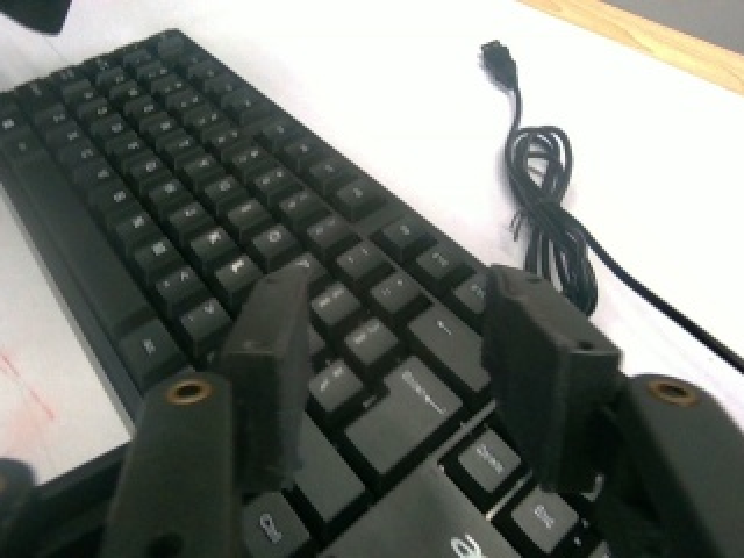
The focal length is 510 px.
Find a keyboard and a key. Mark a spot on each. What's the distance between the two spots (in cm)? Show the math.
Keyboard: at (180, 191), depth ≈ 21.2 cm
Key: at (391, 435), depth ≈ 14.5 cm
Offset across the image ≈ 11.7 cm
Depth offset = 21.2 - 14.5 = 6.7 cm
Total distance = √(offset across the image² + depth offset²) = √(11.7² + 6.7²) = 13.5 cm
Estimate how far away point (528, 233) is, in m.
0.227
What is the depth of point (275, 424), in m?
0.077
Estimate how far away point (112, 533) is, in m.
0.051
